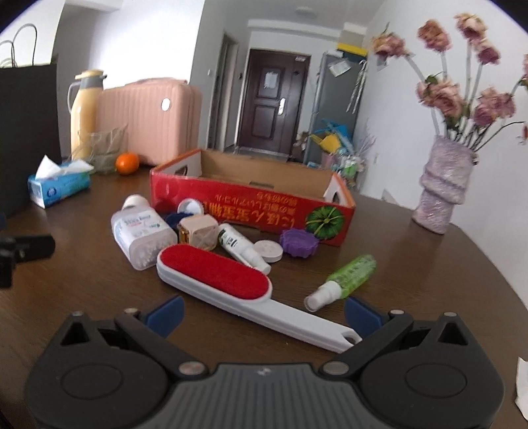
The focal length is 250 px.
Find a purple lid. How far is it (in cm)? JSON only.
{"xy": [299, 243], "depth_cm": 34.1}
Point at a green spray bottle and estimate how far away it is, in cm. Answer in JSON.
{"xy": [346, 277], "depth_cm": 27.6}
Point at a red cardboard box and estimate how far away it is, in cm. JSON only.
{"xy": [251, 206], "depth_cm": 37.1}
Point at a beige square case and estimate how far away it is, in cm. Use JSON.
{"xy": [198, 232], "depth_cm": 29.9}
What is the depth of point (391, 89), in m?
1.489
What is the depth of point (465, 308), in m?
0.283
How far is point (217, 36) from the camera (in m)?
2.502
